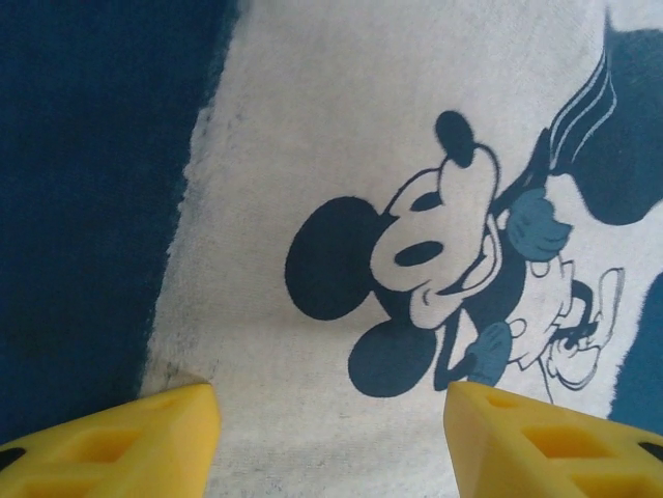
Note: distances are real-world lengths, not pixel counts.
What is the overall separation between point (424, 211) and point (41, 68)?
8.2 cm

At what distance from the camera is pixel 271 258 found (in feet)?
0.29

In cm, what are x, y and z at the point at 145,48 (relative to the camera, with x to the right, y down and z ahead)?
(-3.1, -3.5, 6.9)

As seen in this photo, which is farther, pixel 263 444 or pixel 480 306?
pixel 480 306

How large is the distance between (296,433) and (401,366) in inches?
1.30

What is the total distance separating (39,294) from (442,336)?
97 mm

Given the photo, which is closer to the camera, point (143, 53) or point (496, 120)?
point (143, 53)

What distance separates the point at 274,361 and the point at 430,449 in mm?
65

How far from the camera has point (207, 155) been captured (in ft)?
0.26

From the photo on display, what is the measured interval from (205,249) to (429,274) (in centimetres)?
5.9

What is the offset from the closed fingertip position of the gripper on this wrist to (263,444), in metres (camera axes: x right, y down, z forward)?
(-0.016, 0.012, 0.006)

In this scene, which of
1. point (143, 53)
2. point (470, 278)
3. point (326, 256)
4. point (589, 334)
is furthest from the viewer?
point (589, 334)

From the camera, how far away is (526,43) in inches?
4.14

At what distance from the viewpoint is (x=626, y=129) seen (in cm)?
12.9

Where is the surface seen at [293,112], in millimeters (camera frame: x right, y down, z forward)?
(-7, -28, 83)

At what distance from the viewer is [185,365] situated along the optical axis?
86 millimetres

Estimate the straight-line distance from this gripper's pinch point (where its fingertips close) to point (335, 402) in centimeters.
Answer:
1.3

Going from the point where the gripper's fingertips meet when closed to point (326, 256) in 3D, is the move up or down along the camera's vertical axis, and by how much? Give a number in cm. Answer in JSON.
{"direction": "up", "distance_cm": 3.4}

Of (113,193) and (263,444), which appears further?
(263,444)

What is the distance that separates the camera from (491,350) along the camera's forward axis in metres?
0.13

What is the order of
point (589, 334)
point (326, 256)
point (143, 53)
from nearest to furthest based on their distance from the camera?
1. point (143, 53)
2. point (326, 256)
3. point (589, 334)

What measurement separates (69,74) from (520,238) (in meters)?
0.12

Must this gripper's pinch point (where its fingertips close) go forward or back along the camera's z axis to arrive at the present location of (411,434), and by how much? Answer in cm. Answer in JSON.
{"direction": "forward", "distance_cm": 2.8}

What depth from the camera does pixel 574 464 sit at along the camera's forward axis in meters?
0.06

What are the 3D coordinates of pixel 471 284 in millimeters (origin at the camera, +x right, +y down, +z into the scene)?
(42, 10, 116)

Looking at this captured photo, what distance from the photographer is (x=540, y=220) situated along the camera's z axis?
0.12 meters

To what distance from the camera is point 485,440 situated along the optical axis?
7.2 centimetres
